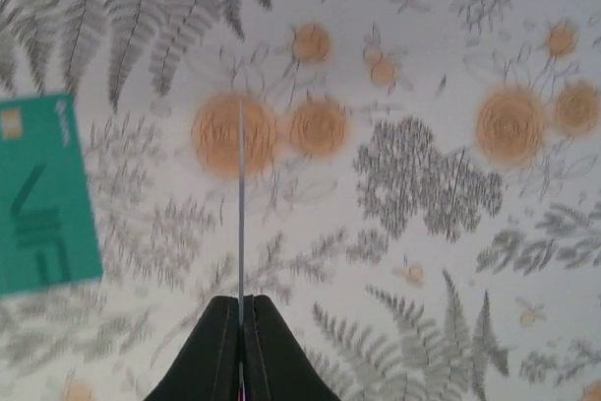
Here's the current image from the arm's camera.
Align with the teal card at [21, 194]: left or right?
left
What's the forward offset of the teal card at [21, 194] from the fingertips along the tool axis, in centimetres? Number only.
8.7
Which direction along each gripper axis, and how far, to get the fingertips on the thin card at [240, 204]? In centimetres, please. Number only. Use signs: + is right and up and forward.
(-0.3, -2.7, 9.8)
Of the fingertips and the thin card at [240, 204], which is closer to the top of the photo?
the thin card at [240, 204]
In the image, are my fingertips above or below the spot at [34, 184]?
below
